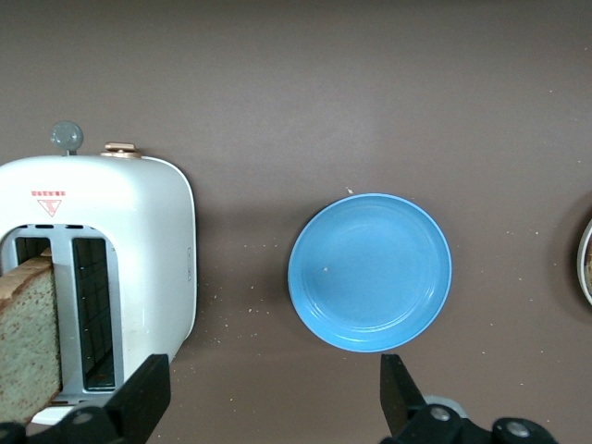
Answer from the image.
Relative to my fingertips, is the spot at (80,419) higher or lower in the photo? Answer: Lower.
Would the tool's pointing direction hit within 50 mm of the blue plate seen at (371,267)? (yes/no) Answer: No.
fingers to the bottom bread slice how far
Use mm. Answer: 205 mm.
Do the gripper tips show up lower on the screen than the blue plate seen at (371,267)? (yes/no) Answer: Yes.
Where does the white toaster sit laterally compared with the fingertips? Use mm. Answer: Left by 129 mm.
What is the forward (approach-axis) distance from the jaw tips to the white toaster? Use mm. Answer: 108 mm.
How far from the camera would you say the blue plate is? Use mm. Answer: 448 mm.
